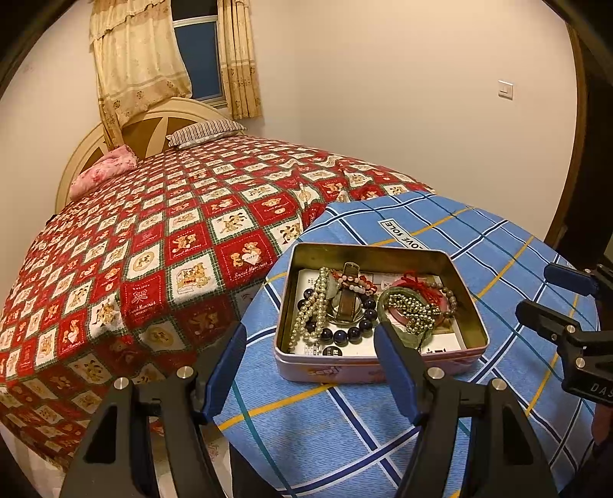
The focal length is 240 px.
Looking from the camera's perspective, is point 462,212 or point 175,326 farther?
point 462,212

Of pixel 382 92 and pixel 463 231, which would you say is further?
pixel 382 92

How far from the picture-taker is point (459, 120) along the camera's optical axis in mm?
951

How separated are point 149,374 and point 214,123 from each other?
1828 millimetres

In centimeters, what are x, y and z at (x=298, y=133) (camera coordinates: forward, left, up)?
(223.8, 11.1, 139.6)

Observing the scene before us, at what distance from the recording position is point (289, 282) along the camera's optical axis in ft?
0.79

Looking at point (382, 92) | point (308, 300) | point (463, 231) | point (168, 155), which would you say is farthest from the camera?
point (168, 155)

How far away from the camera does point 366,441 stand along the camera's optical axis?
144mm

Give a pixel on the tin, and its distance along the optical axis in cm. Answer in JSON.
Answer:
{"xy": [475, 318], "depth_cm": 19.1}

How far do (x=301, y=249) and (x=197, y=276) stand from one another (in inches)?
6.97

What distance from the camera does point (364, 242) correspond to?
1.137 ft

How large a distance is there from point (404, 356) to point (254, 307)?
0.22m

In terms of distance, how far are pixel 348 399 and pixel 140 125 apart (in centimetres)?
221.9

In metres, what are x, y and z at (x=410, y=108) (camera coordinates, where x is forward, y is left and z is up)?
(1.167, -0.653, 1.001)

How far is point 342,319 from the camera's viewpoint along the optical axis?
9.08 inches

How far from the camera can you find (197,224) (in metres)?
0.43

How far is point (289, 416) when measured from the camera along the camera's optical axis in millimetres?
165

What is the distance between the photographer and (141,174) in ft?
3.39
